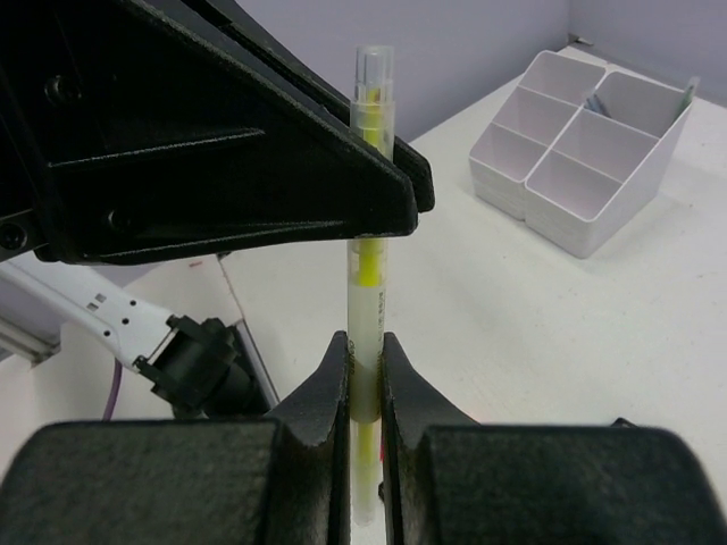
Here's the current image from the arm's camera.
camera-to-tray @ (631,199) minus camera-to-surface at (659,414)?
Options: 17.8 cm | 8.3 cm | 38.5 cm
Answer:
8.3 cm
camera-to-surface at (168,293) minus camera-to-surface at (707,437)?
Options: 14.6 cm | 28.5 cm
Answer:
28.5 cm
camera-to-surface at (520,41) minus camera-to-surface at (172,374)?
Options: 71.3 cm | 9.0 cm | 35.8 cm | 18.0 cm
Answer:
35.8 cm
